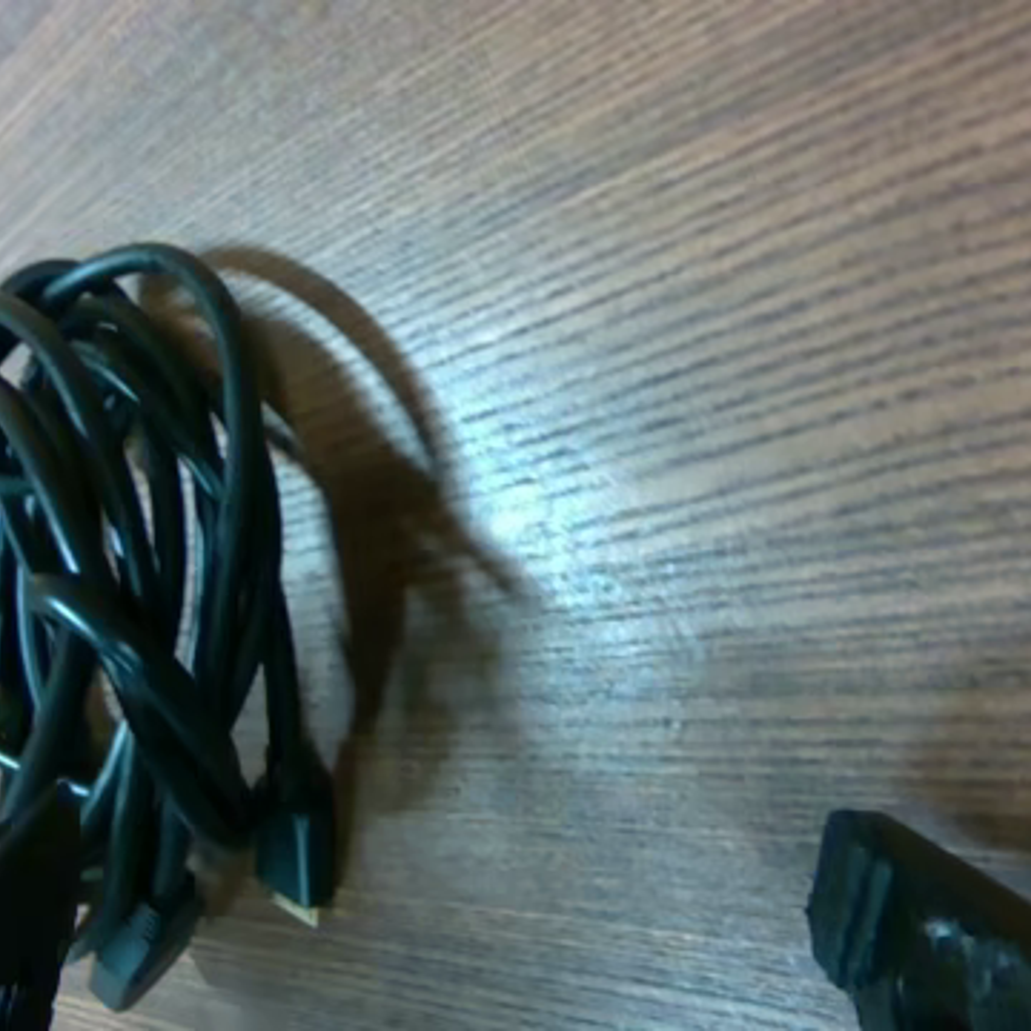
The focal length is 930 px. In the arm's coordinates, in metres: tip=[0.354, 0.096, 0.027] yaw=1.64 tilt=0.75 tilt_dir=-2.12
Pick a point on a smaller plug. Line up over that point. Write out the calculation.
Smaller plug: pixel (147, 943)
Where the gripper would land: (640, 764)
Offset right in the image ≈ -0.085 m
Offset up in the image ≈ -0.043 m
Image right, in the arm's axes = (cos(yaw), sin(yaw)) = (cos(1.64), sin(1.64)) = (-0.069, 0.998)
Image up, in the arm's axes = (-sin(yaw), cos(yaw)) = (-0.998, -0.069)
Move = offset right · image right + offset up · image up = -0.085 · (-0.069, 0.998) + (-0.043) · (-0.998, -0.069) = (0.049, -0.082) m
Goal = tip + move = (0.354, 0.096) + (0.049, -0.082) = (0.403, 0.014) m
Length of the move = √(0.049² + (-0.082)²) = 0.096 m
Lined up before moving (within 0.02 m)? 0.096 ≥ 0.02, so no
